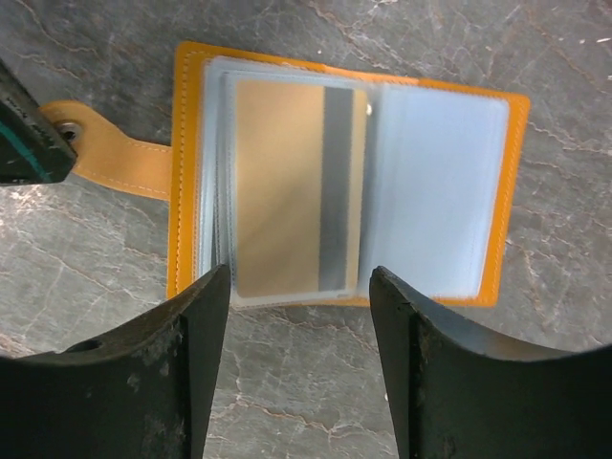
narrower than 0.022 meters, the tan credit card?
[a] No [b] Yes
[a]
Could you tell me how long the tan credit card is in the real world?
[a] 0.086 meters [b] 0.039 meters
[a]
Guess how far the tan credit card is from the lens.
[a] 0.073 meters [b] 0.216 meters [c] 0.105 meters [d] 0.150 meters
[d]
